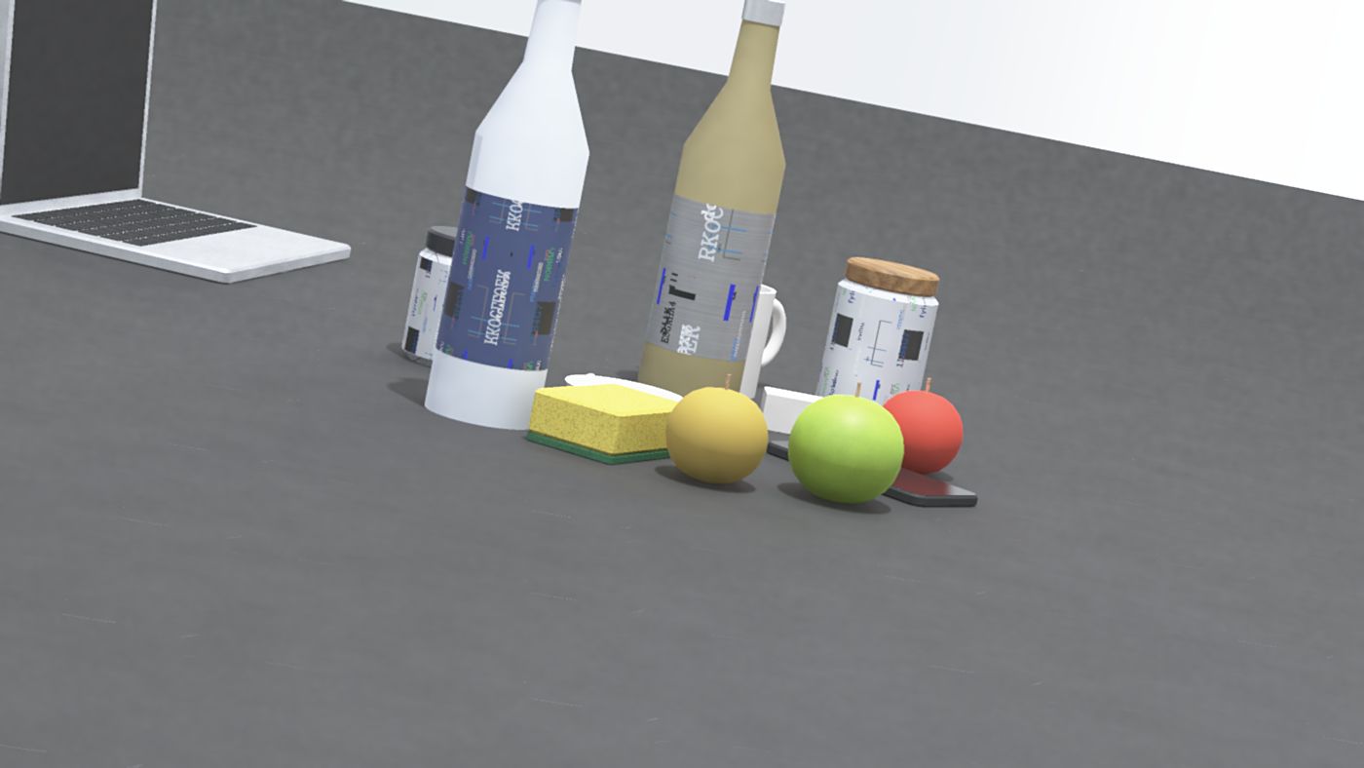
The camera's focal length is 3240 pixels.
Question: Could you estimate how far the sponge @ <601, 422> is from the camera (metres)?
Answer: 2.08 m.

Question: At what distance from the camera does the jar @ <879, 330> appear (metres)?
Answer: 2.38 m.

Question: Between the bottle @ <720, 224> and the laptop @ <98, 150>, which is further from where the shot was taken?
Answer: The laptop.

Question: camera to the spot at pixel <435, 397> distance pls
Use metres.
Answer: 2.14 m.

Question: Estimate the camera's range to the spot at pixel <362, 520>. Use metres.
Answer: 1.77 m.

